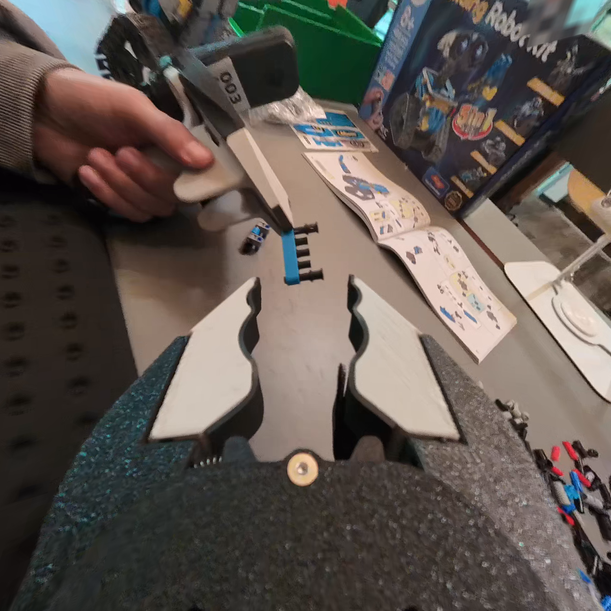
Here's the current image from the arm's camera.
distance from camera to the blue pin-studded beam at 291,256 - 15.3 cm
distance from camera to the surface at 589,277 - 227.0 cm
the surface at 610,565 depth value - 20.6 cm
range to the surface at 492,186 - 39.6 cm
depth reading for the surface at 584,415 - 29.7 cm
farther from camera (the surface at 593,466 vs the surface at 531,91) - the surface at 531,91
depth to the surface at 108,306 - 17.5 cm
